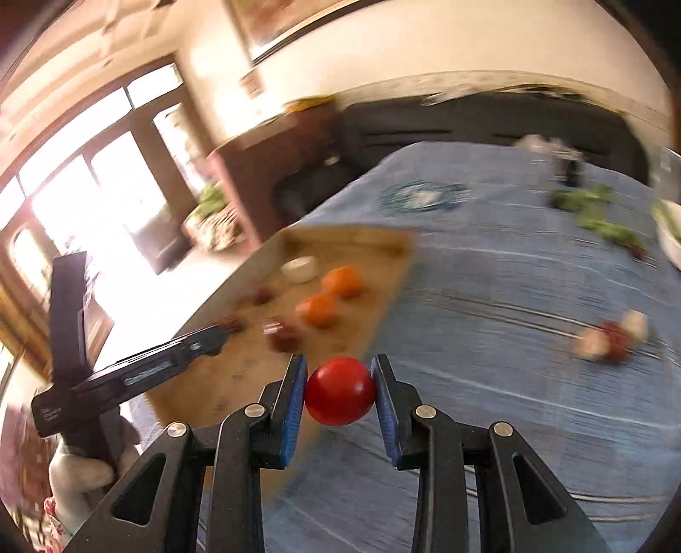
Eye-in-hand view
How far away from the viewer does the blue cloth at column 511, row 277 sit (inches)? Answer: Roughly 9.1 inches.
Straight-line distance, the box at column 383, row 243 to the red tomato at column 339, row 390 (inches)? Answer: Roughly 9.1 inches.
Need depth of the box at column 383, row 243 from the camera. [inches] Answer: Roughly 11.9 inches.
